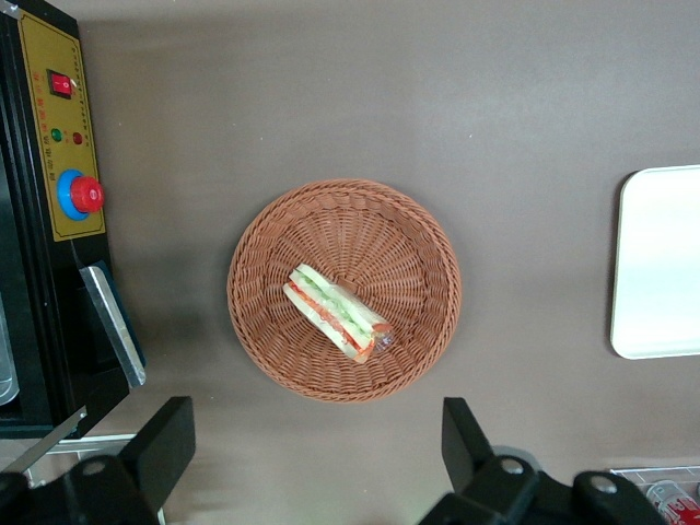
What's the distance from my viewpoint to the basket at (263, 273)?
A) 11.6 inches
B) 22.4 inches
=> B)
How far is point (535, 290) from me, looking through this camera?
A) 23.1 inches
B) 10.2 inches
C) 6.8 inches
D) 15.3 inches
=> A)
How far away from the viewer does point (580, 502) sit?
A) 3.7 inches
B) 5.8 inches
=> A)
i need the depth for point (582, 55)
A) 12.2 inches
B) 20.4 inches
=> B)
Would you say point (44, 91) lies more than 9 inches from where the camera is?
A) No
B) Yes
=> B)
Given point (74, 84) and point (426, 492), return the one farther from the camera.
A) point (74, 84)
B) point (426, 492)
=> B)
